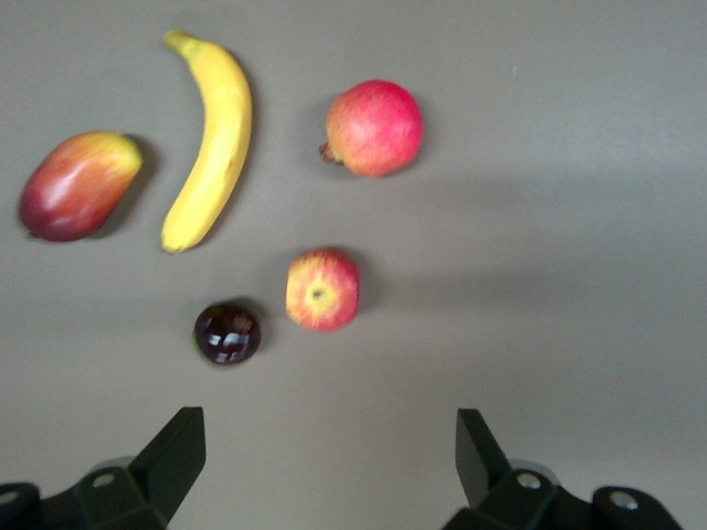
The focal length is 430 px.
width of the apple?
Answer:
Around 6.1 cm
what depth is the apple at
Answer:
Around 35.5 cm
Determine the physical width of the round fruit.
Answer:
Around 7.9 cm
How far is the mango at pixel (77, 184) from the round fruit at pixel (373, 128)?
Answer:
Around 24.8 cm
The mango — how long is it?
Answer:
Around 11.8 cm
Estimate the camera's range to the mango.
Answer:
Around 35.1 cm
